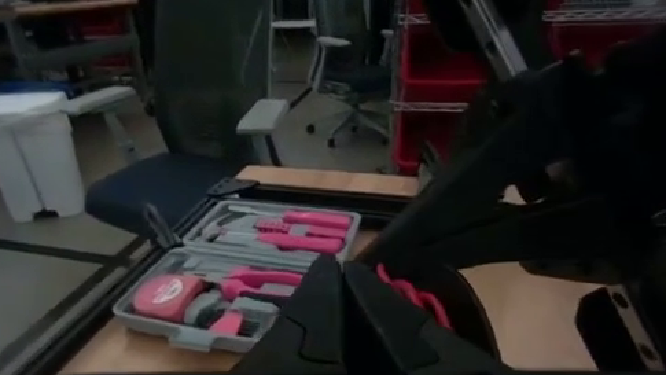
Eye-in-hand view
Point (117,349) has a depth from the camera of 1.3 ft.
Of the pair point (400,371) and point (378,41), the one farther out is point (378,41).
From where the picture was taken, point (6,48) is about 10.2 ft away.
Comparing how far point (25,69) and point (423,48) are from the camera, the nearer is point (423,48).
